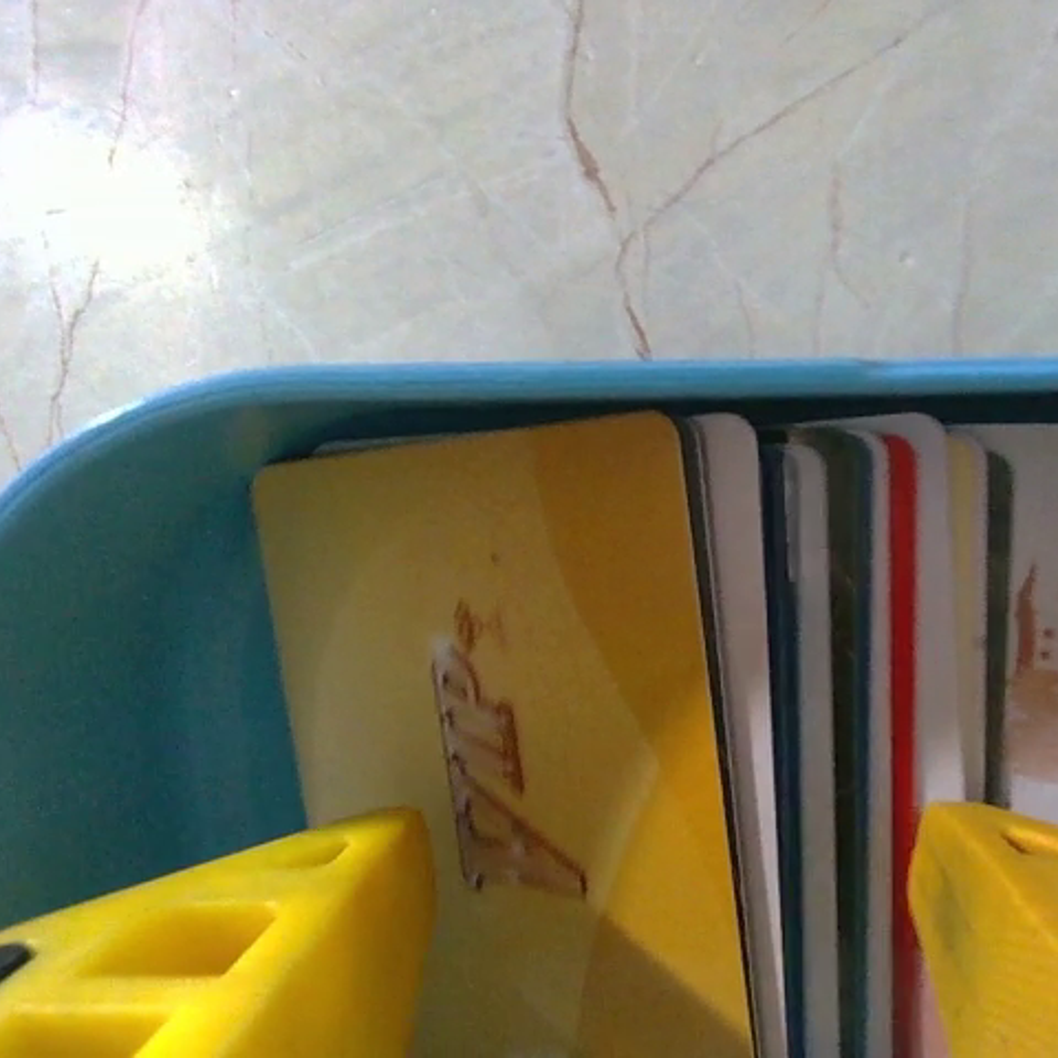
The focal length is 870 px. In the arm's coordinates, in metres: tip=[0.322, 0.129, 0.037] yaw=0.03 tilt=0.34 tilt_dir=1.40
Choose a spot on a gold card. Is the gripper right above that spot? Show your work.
Gold card: at (516, 686)
Spot straight below the gripper: (674, 858)
Gap right in the image ≈ -0.016 m
Gap up in the image ≈ 0.019 m
Image right, in the arm's axes = (cos(yaw), sin(yaw)) = (cos(0.03), sin(0.03)) = (1.000, 0.030)
Image up, in the arm's axes = (-sin(yaw), cos(yaw)) = (-0.030, 1.000)
Move = gap right · image right + gap up · image up = -0.016 · (1.000, 0.030) + 0.019 · (-0.030, 1.000) = (-0.017, 0.019) m
Goal = tip + move = (0.322, 0.129) + (-0.017, 0.019) = (0.305, 0.148) m
Length of the move = √((-0.017)² + 0.019²) = 0.025 m
Lined up (within 0.02 m)? 0.025 ≥ 0.02, so no
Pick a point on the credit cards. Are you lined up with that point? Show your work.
Credit cards: at (891, 662)
Spot straight below the gripper: (674, 858)
Gap right in the image ≈ 0.023 m
Gap up in the image ≈ 0.021 m
Image right, in the arm's axes = (cos(yaw), sin(yaw)) = (cos(0.03), sin(0.03)) = (1.000, 0.030)
Image up, in the arm's axes = (-sin(yaw), cos(yaw)) = (-0.030, 1.000)
Move = gap right · image right + gap up · image up = 0.023 · (1.000, 0.030) + 0.021 · (-0.030, 1.000) = (0.022, 0.022) m
Goal = tip + move = (0.322, 0.129) + (0.022, 0.022) = (0.344, 0.151) m
Length of the move = √(0.022² + 0.022²) = 0.031 m
Lined up (within 0.02 m)? 0.031 ≥ 0.02, so no
